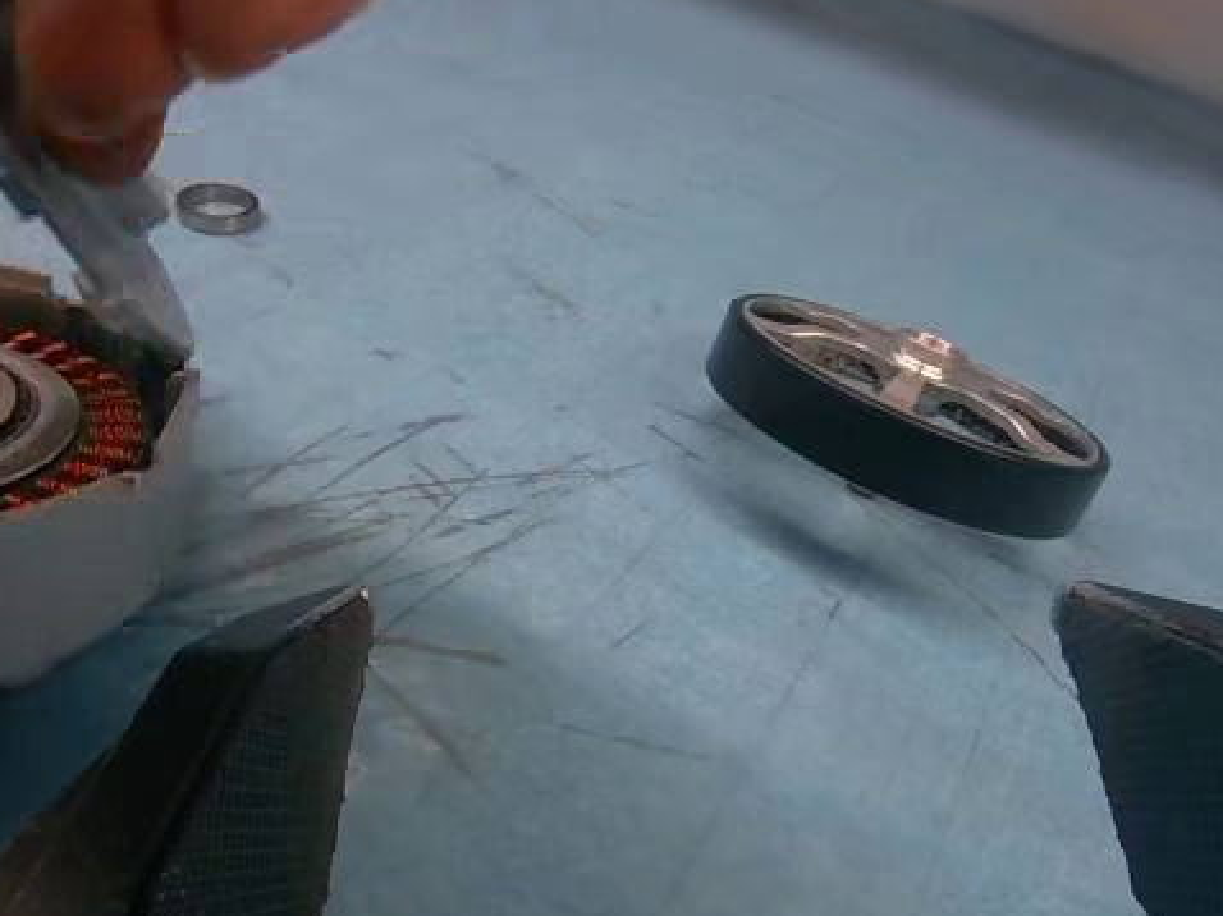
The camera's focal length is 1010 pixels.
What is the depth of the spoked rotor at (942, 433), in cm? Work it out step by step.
True size ~ 7.9 cm
Opposite edges: (721, 323), (1085, 505)
Size in pixels = sqrt((1085 - 721)**2 + (505 - 323)**2) = 407 px
Depth = focal length * true size / size in pixels = 1010 * 7.9 / 407 = 19.6 cm
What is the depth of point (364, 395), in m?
0.213
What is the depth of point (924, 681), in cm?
18.6
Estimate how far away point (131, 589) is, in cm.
14.8
